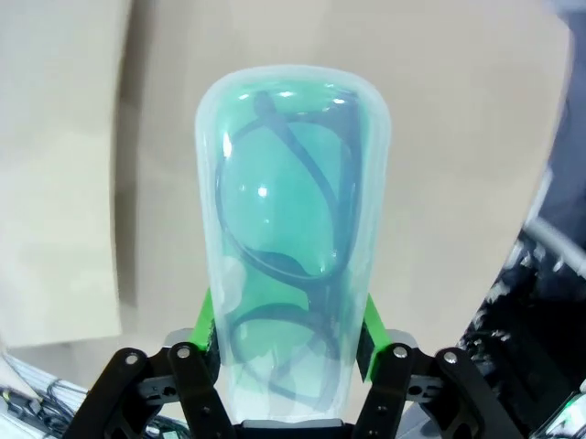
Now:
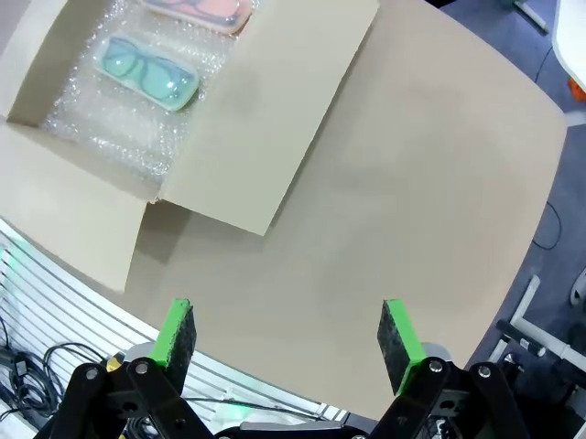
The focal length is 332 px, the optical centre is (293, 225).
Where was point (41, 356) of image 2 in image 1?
[45, 390]
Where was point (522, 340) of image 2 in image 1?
[535, 249]
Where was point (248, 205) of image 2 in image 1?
[82, 319]
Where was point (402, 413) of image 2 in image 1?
on the gripper
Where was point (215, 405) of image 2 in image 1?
hidden
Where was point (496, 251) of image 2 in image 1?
[454, 268]
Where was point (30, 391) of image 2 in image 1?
[52, 419]
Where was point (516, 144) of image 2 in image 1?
[482, 102]
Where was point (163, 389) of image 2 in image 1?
on the gripper
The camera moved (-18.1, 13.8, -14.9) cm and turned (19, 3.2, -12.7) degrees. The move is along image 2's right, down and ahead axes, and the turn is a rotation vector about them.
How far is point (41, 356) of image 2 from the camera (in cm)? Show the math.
Same point in image 1: (45, 390)
Lens distortion: too large to triangulate
Depth by eye ≈ 56.8 cm
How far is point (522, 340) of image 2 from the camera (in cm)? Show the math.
Same point in image 1: (535, 249)
Lens distortion: too large to triangulate
Depth by eye ≈ 114.5 cm
